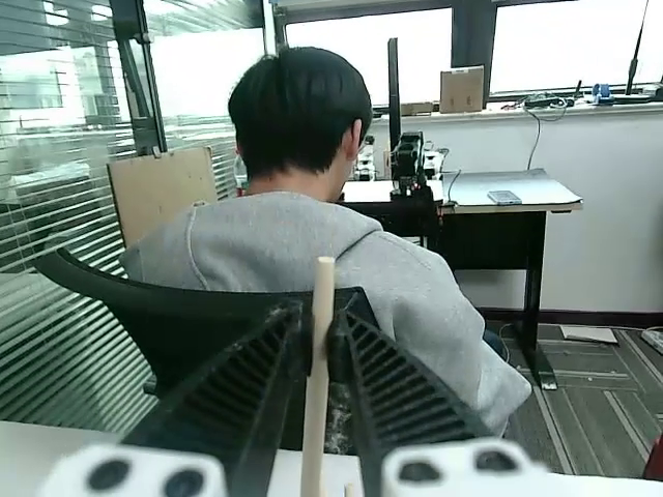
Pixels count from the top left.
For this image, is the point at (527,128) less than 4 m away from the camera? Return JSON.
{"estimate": true}

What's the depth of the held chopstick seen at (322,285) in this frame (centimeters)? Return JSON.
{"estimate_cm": 14.2}

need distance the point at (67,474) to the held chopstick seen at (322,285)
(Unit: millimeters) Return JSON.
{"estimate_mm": 84}

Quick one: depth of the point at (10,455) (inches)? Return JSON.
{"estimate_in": 21.7}

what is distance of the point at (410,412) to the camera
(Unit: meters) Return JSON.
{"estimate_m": 0.092}

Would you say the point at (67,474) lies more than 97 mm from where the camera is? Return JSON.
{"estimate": false}

